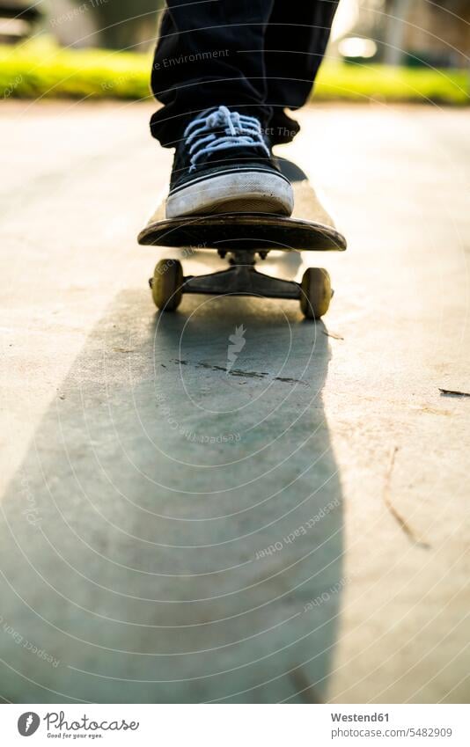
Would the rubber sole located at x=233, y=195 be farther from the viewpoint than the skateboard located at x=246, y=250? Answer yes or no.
No.

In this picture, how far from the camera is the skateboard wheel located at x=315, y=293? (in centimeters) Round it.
About 116 cm.

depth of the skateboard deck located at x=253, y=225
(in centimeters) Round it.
About 108 cm.

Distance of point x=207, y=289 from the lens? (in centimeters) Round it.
About 120 cm.

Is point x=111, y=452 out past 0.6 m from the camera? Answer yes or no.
Yes.

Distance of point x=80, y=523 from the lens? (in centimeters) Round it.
About 82 cm.

